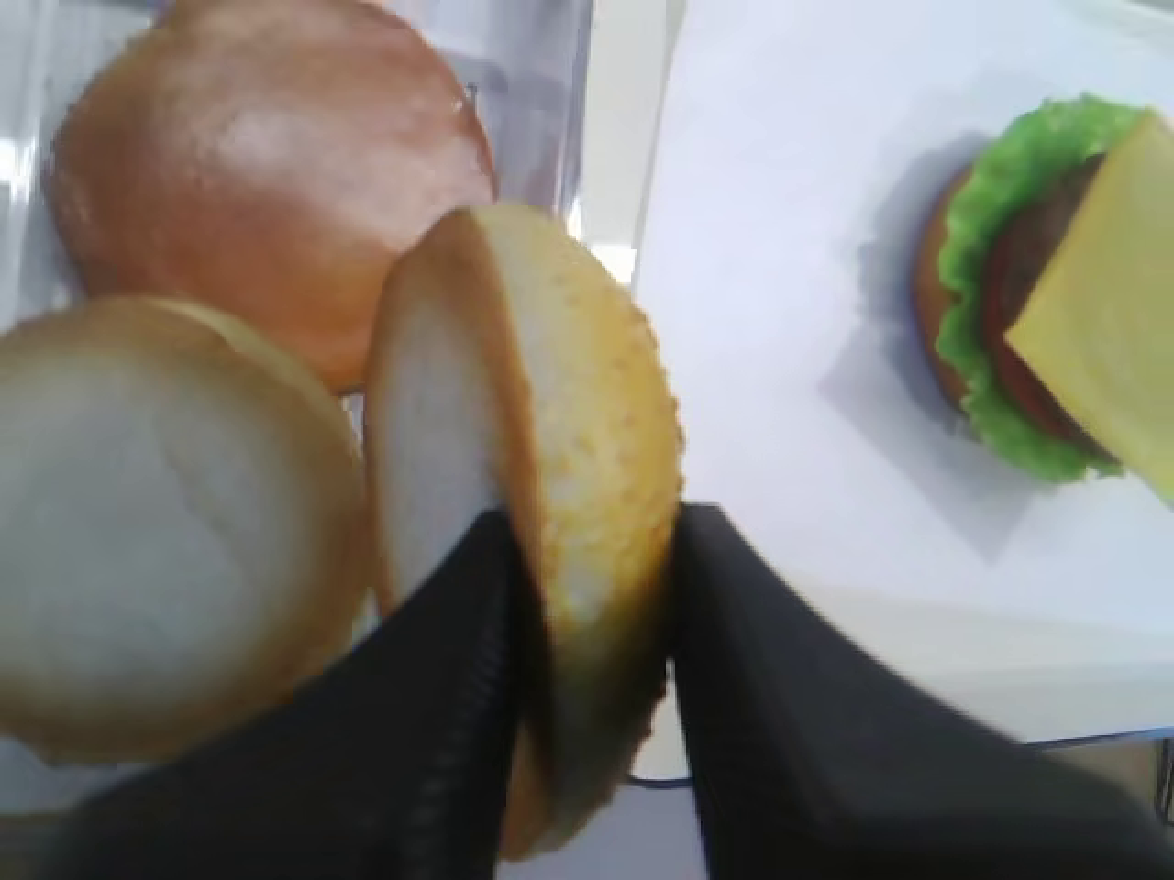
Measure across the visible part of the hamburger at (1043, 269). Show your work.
Actual size ≈ 11.1 cm
Opposite edges: (1043, 107), (1043, 479)
Apparent size = 479 − 107 = 372 px
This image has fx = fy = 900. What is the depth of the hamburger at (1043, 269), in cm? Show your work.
Distance = focal length × actual size ÷ apparent size = 900 × 11.1 ÷ 372 = 26.9 cm
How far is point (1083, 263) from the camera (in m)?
0.244
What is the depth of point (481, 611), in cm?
8.9
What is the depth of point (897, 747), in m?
0.063
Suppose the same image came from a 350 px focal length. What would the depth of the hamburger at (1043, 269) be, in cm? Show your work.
Distance = focal length × actual size ÷ apparent size = 350 × 11.1 ÷ 372 = 10.4 cm
